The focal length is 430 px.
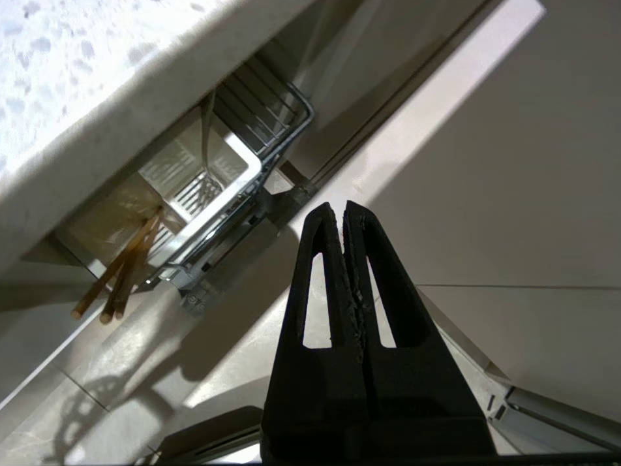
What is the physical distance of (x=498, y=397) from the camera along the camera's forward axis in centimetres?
103.8

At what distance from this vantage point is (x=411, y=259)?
0.885m

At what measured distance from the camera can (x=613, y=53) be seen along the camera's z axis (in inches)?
11.65

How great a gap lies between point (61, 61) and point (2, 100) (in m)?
0.017

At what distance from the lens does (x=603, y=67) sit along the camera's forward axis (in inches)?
12.12

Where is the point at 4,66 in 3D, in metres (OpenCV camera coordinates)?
(-0.075, -0.041, 0.104)

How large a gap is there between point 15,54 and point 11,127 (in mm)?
19

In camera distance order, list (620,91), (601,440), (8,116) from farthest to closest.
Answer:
(601,440) → (620,91) → (8,116)

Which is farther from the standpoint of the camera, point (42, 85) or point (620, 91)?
point (620, 91)

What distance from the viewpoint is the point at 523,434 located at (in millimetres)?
950

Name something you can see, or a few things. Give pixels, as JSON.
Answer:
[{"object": "white utensil box", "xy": [199, 180]}, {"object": "chrome wire basket", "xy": [274, 115]}]

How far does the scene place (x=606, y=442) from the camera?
0.765 m

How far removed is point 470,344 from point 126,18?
1088 mm

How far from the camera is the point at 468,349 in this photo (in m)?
1.047

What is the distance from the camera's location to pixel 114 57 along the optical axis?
0.110 m

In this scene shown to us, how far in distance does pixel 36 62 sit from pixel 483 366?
1.138m

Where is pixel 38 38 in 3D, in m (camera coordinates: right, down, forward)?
(-0.069, -0.049, 0.106)

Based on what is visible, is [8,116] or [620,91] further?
[620,91]
